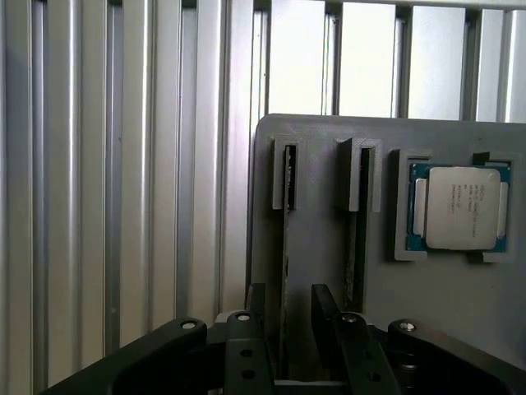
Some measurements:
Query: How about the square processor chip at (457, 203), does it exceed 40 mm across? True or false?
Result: True
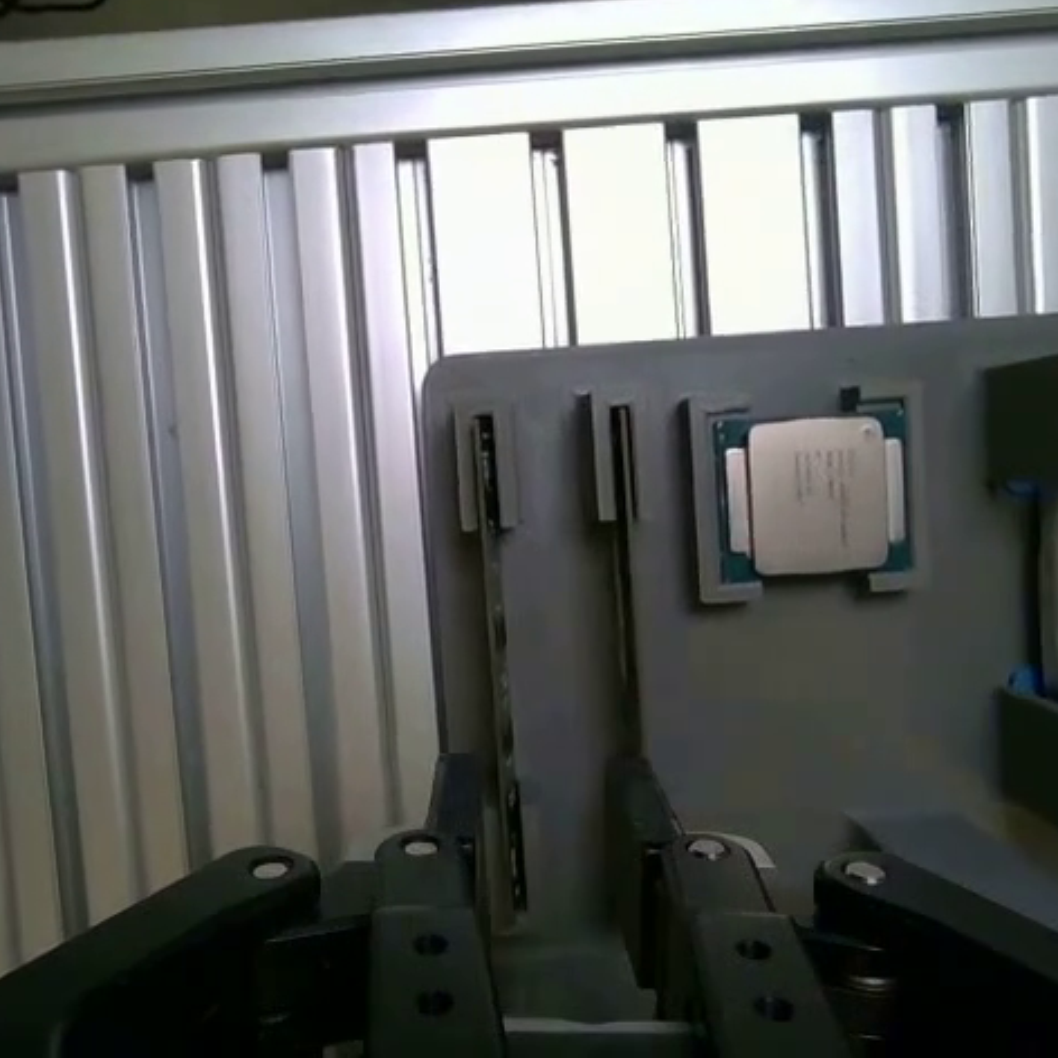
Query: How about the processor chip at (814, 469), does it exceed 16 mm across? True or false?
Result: True
